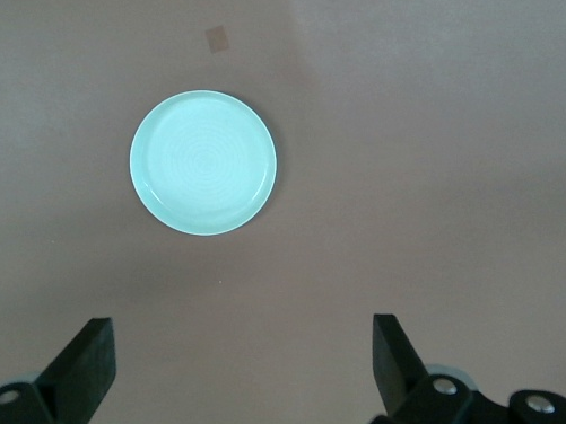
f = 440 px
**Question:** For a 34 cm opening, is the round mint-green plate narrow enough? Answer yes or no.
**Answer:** yes

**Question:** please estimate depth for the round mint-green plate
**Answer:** 56.5 cm

